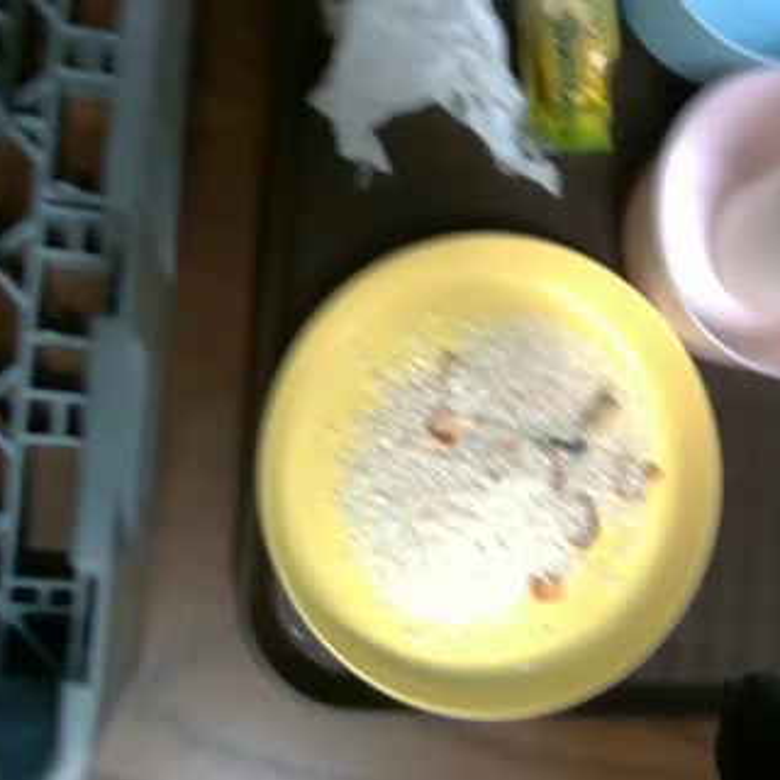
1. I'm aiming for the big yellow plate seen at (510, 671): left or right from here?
right
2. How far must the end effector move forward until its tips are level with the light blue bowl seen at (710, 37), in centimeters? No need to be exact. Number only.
26
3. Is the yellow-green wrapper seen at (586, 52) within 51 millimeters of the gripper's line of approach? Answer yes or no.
no
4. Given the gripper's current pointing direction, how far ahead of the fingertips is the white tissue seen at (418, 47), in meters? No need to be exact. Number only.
0.26
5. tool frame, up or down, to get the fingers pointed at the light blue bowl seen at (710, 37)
up
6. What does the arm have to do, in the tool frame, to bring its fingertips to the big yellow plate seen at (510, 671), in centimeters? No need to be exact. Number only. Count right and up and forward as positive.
7, -15, 18
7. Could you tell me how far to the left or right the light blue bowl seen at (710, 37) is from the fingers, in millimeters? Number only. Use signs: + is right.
140
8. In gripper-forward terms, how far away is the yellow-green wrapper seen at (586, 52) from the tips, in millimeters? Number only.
285
